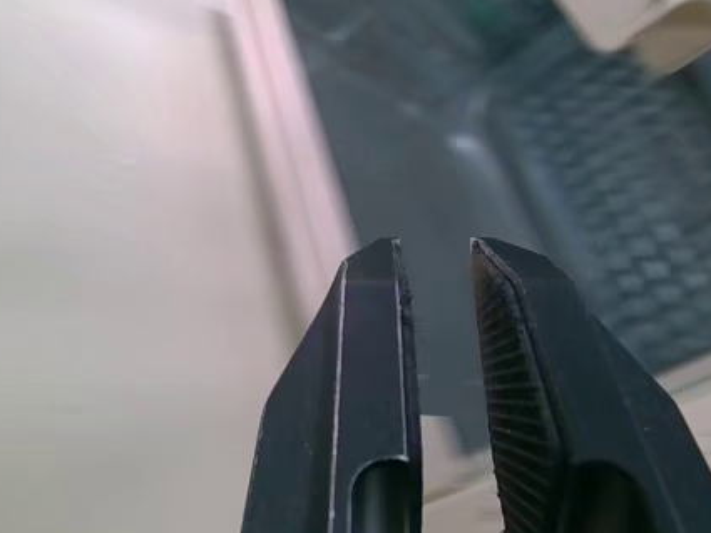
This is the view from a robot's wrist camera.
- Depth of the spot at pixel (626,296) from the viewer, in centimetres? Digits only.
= 34
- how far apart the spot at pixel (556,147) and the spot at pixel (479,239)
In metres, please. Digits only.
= 0.31
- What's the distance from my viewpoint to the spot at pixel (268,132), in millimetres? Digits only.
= 278
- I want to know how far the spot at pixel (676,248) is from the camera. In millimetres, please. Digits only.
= 324
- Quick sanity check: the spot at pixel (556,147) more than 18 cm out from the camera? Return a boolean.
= True
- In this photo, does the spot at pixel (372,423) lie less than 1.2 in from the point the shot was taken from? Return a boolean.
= False
